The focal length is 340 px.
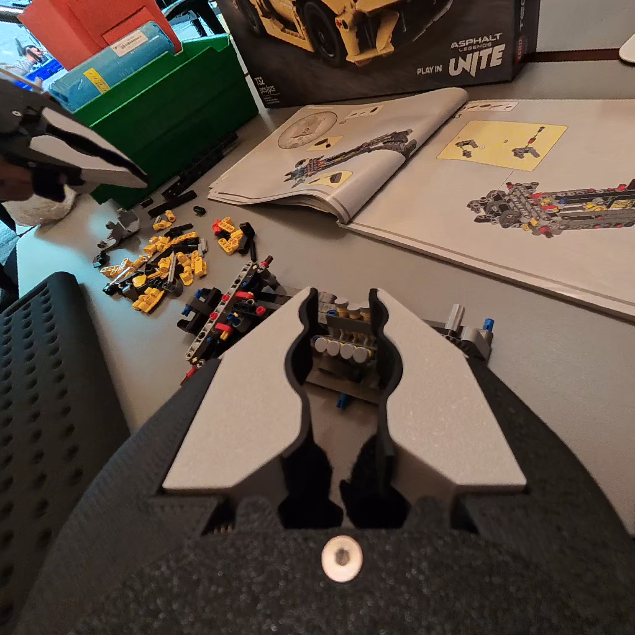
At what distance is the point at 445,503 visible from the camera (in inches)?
2.37

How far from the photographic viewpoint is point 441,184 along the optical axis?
0.884ft

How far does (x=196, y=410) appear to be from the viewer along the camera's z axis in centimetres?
8.1

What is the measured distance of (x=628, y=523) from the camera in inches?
4.43

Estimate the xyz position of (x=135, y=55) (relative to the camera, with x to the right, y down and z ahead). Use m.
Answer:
(-0.523, -0.769, 1.069)

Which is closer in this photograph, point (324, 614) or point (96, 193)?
point (324, 614)

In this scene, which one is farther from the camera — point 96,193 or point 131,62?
point 131,62

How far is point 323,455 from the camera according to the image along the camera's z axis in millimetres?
179

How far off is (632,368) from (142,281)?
0.40m

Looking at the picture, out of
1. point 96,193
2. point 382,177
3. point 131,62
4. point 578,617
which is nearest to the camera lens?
point 578,617

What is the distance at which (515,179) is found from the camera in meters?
0.24

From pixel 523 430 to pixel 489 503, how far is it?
2.1 cm

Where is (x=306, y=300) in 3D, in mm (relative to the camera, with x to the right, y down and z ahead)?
(-3, -6, 124)

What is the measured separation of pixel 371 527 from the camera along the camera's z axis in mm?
149

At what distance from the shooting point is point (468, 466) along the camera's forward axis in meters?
0.06

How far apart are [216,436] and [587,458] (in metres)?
0.15

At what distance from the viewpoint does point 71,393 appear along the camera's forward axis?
0.27 m

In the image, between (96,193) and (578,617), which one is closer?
(578,617)

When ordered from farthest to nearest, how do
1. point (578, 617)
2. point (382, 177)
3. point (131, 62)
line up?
point (131, 62) > point (382, 177) > point (578, 617)

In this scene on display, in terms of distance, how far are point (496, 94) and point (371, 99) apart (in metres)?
0.16

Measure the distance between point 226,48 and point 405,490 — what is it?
2.021 ft

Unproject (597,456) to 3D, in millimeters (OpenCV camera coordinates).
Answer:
(117, 58, 128)

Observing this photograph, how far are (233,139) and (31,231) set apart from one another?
440mm
